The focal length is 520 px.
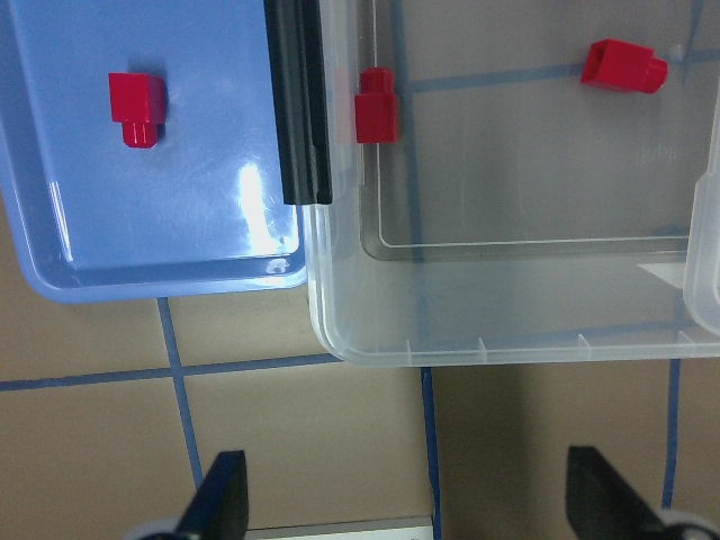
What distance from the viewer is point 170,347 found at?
0.492 metres

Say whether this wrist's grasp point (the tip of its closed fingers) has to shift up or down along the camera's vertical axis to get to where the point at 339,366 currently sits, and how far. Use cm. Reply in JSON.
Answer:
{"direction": "down", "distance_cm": 3.2}

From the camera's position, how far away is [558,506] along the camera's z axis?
1.752ft

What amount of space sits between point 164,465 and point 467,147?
42.4 cm

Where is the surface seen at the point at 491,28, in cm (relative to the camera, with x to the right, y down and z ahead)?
(10.3, -19.5, 41.8)

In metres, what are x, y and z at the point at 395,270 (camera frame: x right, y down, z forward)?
(0.029, -0.001, 0.468)

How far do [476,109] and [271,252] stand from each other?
214 millimetres

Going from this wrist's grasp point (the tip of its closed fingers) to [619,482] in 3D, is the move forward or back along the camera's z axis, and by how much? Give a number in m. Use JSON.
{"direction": "back", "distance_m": 0.038}

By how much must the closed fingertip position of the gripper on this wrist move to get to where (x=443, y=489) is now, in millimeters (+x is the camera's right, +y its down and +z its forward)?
(70, 164, 370)

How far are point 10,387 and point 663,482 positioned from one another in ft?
2.144

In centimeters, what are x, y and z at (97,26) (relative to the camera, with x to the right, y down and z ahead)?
(-21.5, -19.9, 42.1)

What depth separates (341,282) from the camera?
313mm

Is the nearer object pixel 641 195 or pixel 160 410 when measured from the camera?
pixel 641 195

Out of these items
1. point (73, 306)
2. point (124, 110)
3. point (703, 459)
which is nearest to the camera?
point (124, 110)

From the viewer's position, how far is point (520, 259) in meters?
0.467

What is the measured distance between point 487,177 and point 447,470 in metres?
0.292

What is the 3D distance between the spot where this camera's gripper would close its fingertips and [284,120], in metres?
0.179

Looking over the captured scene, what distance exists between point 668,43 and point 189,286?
44.2 centimetres

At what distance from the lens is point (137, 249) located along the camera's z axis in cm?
46.6

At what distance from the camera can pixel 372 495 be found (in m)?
0.533

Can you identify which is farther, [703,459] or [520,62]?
[703,459]

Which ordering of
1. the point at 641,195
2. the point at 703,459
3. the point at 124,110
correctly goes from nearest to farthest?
the point at 124,110 → the point at 641,195 → the point at 703,459

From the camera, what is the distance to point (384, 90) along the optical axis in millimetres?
399

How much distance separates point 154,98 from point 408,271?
25.4 cm

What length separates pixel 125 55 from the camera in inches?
16.78

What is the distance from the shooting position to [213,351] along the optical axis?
49.3cm

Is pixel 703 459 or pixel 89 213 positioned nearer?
pixel 89 213
